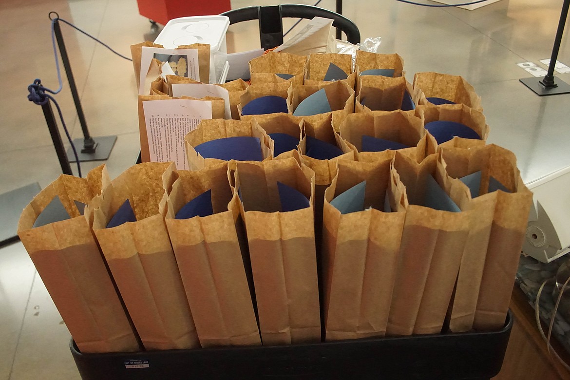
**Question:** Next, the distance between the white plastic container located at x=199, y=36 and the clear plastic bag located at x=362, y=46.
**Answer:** That's roughly 47 cm.

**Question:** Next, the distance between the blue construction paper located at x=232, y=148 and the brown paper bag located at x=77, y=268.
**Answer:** That's roughly 35 cm.

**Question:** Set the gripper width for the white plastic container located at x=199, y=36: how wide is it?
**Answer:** I'd say 20 cm.

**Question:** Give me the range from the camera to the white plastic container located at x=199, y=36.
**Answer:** 195 cm from the camera.

